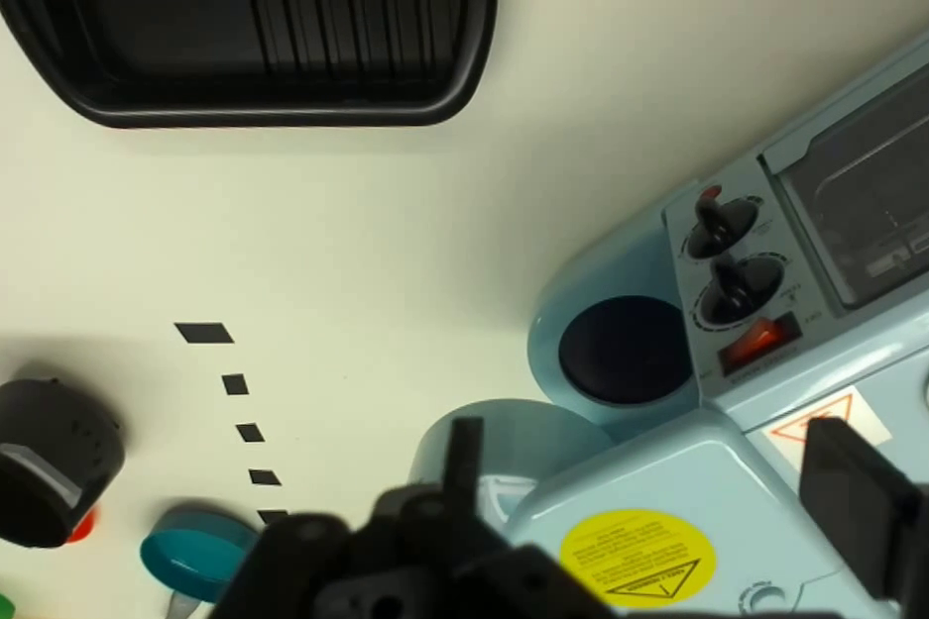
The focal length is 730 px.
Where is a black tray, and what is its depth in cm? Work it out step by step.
Pixel: (154, 62)
Opposite edges: (33, 63), (484, 63)
Span in the image = 484 - 33 = 451 px
Real span ≈ 24.3 cm
Depth = focal length · real span / span in the image = 730 · 24.3 / 451 = 39.3 cm
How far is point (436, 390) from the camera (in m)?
0.54
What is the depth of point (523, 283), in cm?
47.2
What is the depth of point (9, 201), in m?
0.47
